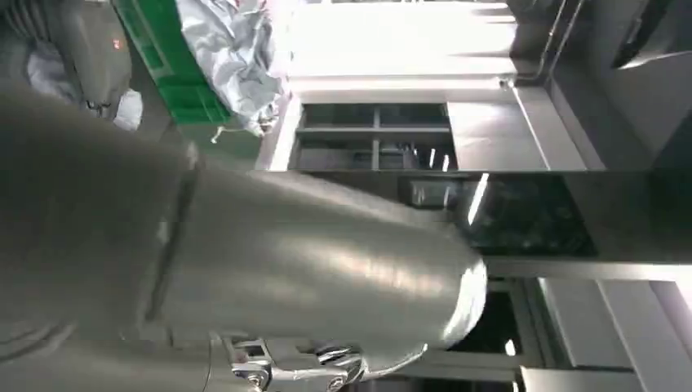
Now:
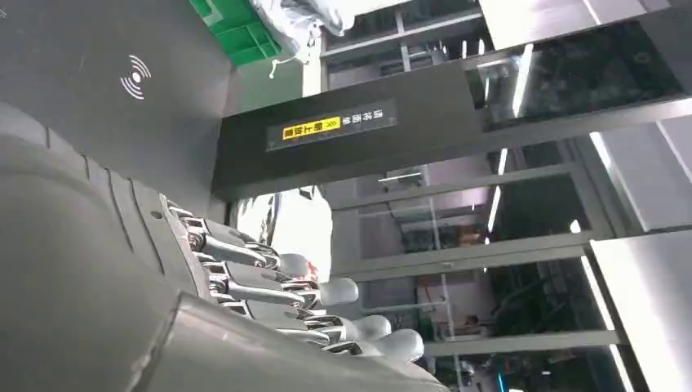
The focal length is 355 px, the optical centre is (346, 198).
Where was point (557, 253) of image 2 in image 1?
[489, 374]
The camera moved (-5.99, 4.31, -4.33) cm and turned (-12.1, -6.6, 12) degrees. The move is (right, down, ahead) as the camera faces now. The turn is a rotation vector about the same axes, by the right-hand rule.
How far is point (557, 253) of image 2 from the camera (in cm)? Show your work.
In image 1: (489, 374)
Lens distortion: small
With the camera's turn undone = (489, 374) rotated by (12.1, 6.6, -12) degrees = (553, 260)
Disparity in y = 260 − 253 = 7 px, too small to triangulate
Depth by eye ≈ 232.5 cm
